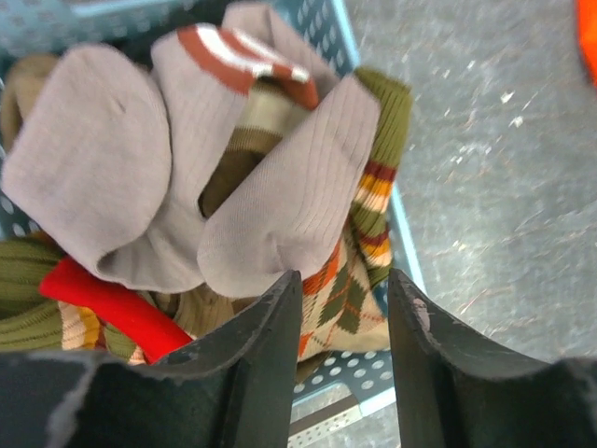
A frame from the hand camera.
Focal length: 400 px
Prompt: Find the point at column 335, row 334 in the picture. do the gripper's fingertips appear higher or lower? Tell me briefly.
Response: In the picture, the gripper's fingertips appear higher than the point at column 335, row 334.

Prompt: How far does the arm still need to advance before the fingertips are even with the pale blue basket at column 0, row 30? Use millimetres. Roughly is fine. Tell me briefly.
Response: 138 mm.

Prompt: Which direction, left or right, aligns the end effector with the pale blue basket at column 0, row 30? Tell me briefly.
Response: Left, no doubt.

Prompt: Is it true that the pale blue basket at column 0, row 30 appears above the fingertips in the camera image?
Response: Yes.

